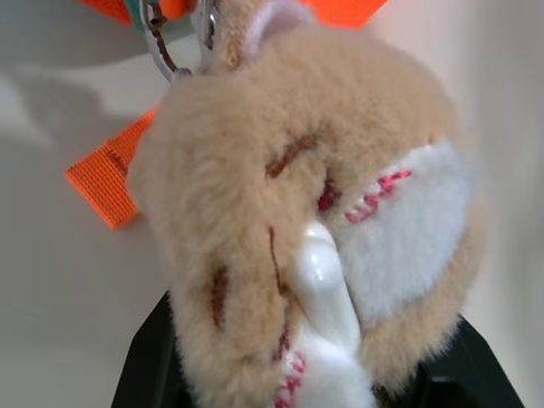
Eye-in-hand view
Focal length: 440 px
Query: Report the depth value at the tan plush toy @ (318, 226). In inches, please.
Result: 2.4 inches
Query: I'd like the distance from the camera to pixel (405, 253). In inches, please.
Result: 2.5 inches
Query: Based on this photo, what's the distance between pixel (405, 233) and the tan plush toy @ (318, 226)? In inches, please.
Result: 0.5 inches
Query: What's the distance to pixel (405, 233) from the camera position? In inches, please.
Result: 2.4 inches
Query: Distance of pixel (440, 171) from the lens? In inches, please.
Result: 2.5 inches
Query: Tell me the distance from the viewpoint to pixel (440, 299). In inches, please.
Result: 2.5 inches
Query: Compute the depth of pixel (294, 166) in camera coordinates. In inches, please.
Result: 2.5 inches
